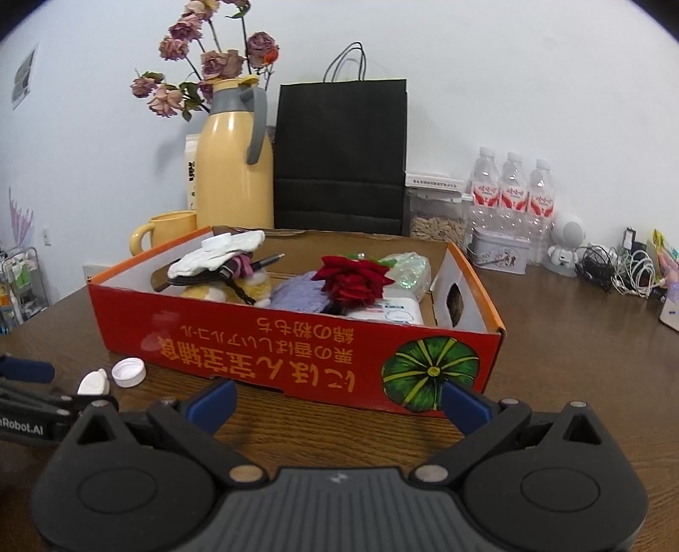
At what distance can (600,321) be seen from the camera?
338 millimetres

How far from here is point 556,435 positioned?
0.063 meters

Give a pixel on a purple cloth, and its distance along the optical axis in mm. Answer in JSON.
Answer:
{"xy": [297, 295], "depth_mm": 253}

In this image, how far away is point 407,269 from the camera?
0.318m

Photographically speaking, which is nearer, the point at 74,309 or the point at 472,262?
the point at 74,309

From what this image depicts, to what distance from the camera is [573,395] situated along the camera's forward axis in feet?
0.682

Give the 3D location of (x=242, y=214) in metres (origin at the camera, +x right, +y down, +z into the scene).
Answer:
(-0.156, -0.146, 0.470)

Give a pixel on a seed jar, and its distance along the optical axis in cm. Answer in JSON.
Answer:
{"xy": [437, 221], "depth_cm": 51.2}

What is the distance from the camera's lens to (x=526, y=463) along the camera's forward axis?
2.10 inches

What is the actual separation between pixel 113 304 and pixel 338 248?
0.265 m

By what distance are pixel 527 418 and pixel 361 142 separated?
536mm

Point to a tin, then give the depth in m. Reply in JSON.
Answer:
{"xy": [501, 253], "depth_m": 0.495}

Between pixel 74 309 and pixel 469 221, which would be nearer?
pixel 74 309

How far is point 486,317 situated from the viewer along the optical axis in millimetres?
189

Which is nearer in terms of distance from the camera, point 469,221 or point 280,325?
point 280,325

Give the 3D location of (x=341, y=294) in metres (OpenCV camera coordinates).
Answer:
(0.001, -0.009, 0.227)

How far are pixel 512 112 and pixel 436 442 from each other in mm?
651

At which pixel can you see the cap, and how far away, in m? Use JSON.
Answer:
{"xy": [128, 372], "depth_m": 0.204}

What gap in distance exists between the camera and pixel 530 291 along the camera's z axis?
431mm

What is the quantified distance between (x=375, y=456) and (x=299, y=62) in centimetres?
74.4

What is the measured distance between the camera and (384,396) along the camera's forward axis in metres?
0.193
